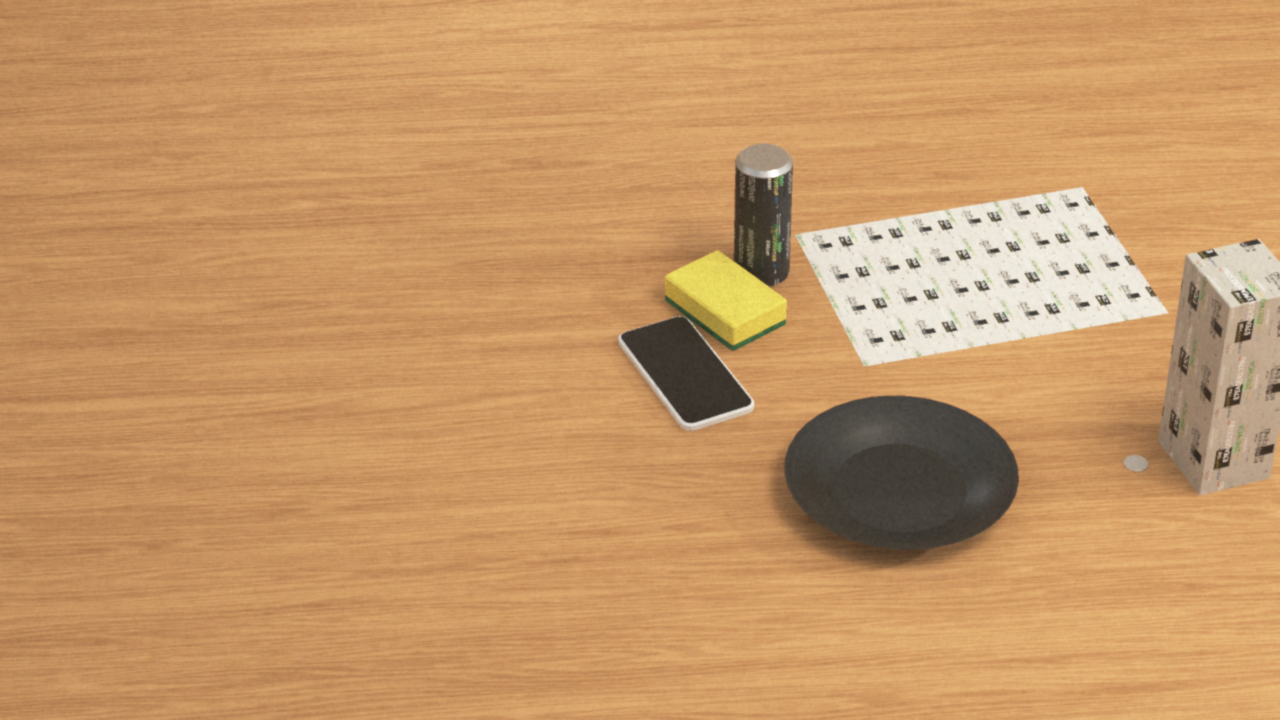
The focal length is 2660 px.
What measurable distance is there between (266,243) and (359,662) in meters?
0.58

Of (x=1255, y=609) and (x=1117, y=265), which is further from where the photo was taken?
(x=1117, y=265)

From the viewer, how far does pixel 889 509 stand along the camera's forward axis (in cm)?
225.3

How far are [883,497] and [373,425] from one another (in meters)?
0.46

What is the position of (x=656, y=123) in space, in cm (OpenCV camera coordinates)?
(1.7, -24.2, 272.1)

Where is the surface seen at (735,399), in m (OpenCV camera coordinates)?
(0.085, 0.035, 2.362)

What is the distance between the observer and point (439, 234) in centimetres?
257.4

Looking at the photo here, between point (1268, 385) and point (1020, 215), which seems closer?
point (1268, 385)

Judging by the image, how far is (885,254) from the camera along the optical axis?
2.54m

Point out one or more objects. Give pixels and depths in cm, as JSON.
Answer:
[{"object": "coin", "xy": [1135, 463], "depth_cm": 229.9}, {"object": "box", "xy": [1225, 368], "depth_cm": 218.2}]

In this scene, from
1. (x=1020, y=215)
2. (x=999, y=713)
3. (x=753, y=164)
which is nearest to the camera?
(x=999, y=713)

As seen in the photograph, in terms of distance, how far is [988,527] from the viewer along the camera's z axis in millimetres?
2205

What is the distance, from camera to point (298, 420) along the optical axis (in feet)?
7.74

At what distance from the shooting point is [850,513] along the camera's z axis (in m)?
2.25

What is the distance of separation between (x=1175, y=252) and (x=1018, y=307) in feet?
0.59

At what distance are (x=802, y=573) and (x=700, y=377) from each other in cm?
26.0

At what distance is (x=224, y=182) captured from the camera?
2646mm

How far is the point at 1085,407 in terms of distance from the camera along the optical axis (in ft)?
7.75
